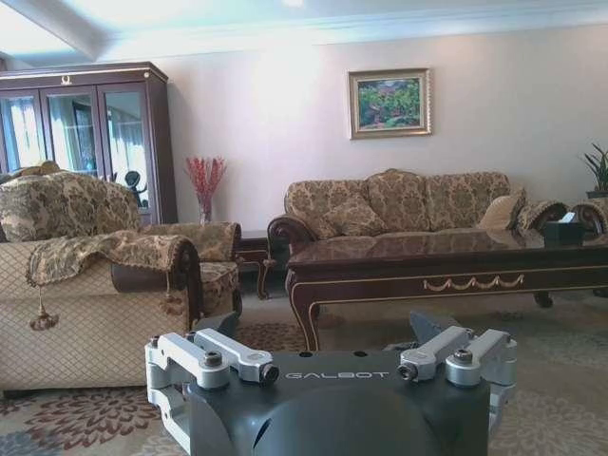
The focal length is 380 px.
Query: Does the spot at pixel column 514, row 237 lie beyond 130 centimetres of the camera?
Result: yes
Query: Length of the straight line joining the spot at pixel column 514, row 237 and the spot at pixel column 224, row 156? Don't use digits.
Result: two hundred sixty-eight centimetres
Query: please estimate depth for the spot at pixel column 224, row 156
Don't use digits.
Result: three hundred seventy-three centimetres
